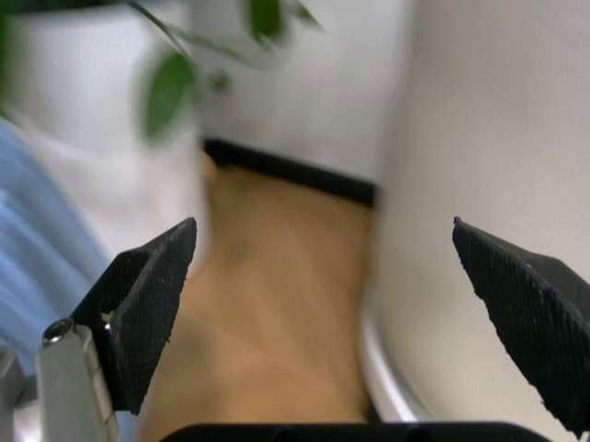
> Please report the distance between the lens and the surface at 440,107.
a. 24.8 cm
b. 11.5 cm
a.
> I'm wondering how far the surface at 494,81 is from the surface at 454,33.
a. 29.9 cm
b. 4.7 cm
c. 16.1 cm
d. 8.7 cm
b.
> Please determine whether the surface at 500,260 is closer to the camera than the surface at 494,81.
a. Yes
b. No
a.
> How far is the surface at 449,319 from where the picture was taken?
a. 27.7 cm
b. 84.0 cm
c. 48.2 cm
a.
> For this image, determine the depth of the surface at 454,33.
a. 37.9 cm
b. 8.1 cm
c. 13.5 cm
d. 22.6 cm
d.
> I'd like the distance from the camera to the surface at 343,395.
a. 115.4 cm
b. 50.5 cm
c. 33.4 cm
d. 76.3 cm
b.
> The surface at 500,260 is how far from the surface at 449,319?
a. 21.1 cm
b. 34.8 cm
a.
